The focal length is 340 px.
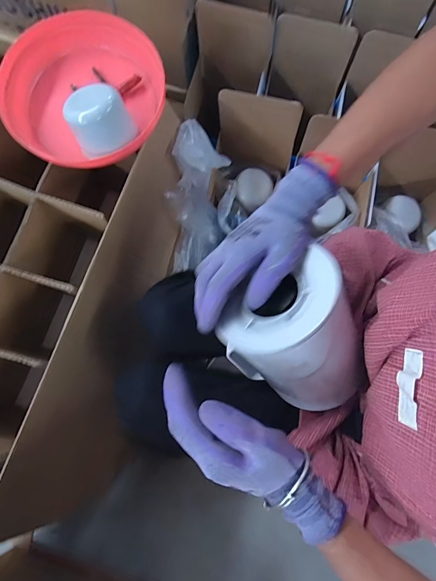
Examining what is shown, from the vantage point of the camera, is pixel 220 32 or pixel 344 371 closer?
pixel 344 371

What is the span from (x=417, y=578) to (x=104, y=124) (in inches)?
23.40

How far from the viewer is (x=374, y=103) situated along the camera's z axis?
11.72 inches

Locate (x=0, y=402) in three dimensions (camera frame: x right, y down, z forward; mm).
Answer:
(-376, 194, 598)

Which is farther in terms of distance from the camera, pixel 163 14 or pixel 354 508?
pixel 163 14

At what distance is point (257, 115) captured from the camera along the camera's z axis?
1.822 ft

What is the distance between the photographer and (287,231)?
31.9 centimetres

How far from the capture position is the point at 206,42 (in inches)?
24.51

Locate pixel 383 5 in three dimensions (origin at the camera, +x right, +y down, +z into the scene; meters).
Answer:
(0.316, -0.544, 0.631)

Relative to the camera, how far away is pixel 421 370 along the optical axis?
25.7 centimetres

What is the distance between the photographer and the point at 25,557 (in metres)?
0.705

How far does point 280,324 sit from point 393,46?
0.538 m

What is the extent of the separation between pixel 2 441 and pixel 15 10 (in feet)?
2.950

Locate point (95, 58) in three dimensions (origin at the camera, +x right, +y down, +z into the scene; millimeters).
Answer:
(-190, -365, 534)

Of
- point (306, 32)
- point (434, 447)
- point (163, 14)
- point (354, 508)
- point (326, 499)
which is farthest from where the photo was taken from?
point (163, 14)

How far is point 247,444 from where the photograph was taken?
259mm

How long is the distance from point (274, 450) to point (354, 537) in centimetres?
10.7

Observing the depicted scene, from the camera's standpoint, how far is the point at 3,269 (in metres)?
0.482

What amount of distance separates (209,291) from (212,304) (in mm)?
13

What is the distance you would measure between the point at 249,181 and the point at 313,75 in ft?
0.766

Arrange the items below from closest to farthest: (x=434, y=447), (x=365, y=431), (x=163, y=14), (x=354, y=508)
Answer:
(x=434, y=447) < (x=365, y=431) < (x=354, y=508) < (x=163, y=14)

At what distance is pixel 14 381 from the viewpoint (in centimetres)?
63.0

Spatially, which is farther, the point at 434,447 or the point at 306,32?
the point at 306,32
